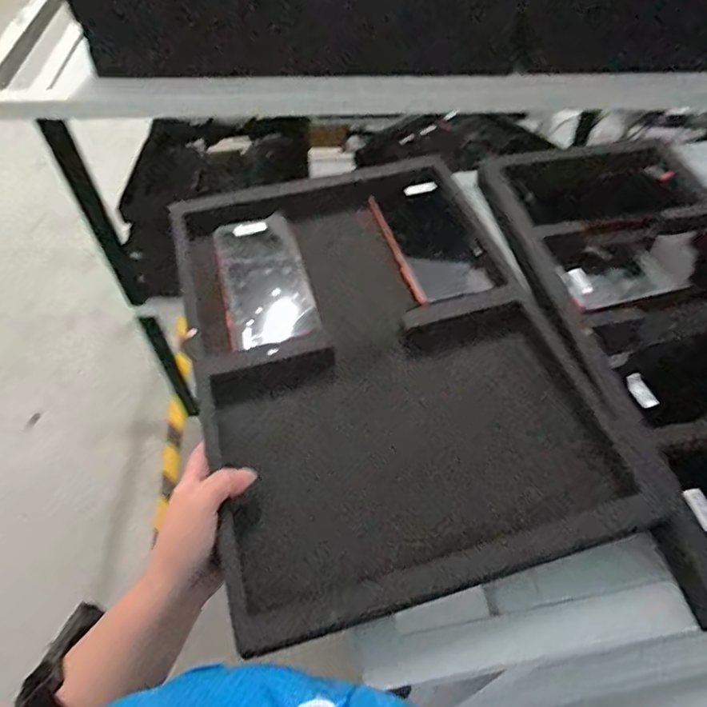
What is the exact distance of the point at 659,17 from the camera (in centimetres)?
76.7

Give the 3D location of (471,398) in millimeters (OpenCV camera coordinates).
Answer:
(99, 38, 475)

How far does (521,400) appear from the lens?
468 millimetres

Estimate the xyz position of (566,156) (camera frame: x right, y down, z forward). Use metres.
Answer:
(0.244, -0.226, 0.651)

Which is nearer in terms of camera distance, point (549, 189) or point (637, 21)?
point (549, 189)

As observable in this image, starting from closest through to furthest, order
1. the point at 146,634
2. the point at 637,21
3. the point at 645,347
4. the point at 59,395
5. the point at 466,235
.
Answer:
1. the point at 146,634
2. the point at 645,347
3. the point at 466,235
4. the point at 637,21
5. the point at 59,395

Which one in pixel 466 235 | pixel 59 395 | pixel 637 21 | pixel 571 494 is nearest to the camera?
pixel 571 494

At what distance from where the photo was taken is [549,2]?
2.563ft

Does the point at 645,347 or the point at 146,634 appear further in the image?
the point at 645,347

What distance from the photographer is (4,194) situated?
220.3 centimetres

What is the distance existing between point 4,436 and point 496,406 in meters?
1.647

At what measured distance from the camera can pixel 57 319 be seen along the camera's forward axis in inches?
75.05

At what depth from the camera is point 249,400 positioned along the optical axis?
47.0 centimetres

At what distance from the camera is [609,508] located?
390 millimetres

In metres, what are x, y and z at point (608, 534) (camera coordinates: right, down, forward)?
(0.170, 0.121, 0.380)

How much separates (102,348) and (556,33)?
153.3 centimetres

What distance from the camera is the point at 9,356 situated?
182.7cm

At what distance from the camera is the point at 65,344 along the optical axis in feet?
5.997

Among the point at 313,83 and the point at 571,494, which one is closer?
the point at 571,494

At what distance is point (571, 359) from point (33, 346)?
1.835 meters

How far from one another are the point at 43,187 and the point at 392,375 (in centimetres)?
222.1

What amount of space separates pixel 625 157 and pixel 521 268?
223 mm

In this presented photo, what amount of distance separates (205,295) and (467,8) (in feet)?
2.026
